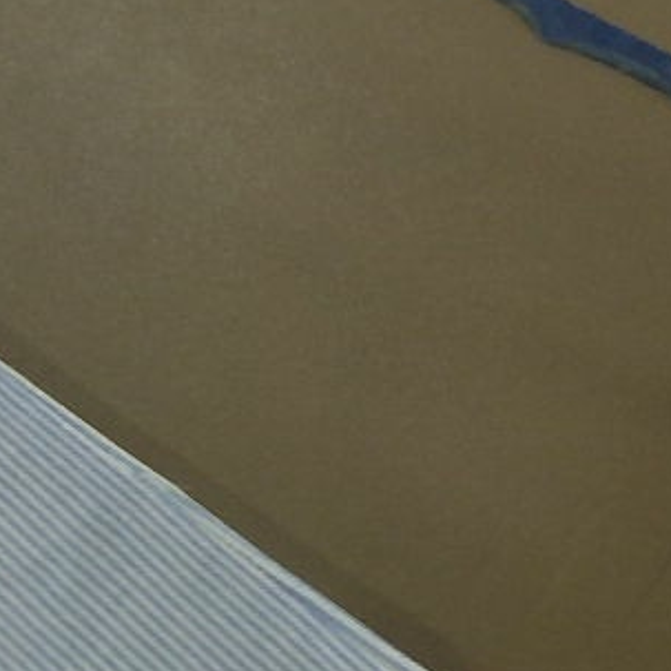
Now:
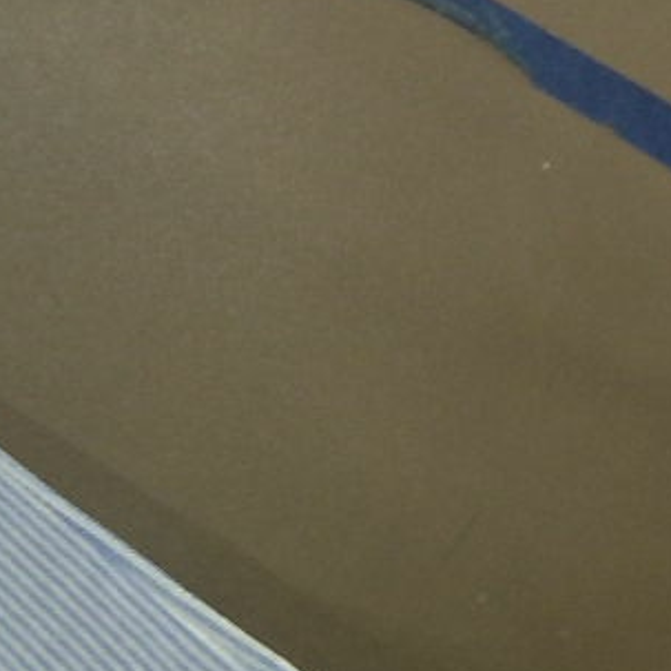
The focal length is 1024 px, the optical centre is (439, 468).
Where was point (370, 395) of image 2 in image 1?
[570, 441]
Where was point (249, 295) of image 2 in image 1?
[447, 348]
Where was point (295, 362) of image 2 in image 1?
[495, 411]
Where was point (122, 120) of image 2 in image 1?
[316, 183]
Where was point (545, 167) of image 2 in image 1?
out of view
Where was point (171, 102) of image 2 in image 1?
[362, 164]
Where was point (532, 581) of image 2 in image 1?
out of view
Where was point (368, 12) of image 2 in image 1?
[551, 71]
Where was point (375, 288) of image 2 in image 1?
[570, 339]
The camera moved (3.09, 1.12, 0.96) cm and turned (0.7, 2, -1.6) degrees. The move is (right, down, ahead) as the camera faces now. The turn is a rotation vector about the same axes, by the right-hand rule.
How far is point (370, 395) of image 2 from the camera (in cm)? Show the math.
In image 1: (570, 441)
Lens distortion: small
Without the rotation = (570, 441) rotated by (-0.7, -2, 1.6) degrees = (534, 457)
Shift in x = 534 - 370 = 164 px
Pixels from centre = 534 - 439 = 95 px
Depth = (focal length * move right - pixels from centre * move ahead) / shift = (1024 * 3.09 - 95 * 0.96) / 164 = (3164.16 - 91.2) / 164 = 3072.96 / 164 = 18.7 cm
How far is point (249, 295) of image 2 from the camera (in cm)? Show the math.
In image 1: (447, 348)
Lens distortion: small
Without the rotation = (447, 348) rotated by (-0.7, -2, 1.6) degrees = (414, 360)
Shift in x = 414 - 249 = 165 px
Pixels from centre = 414 - 439 = -25 px
Depth = (focal length * move right - pixels from centre * move ahead) / shift = (1024 * 3.09 - (-25) * 0.96) / 165 = (3164.16 - (-24)) / 165 = 3188.16 / 165 = 19.3 cm
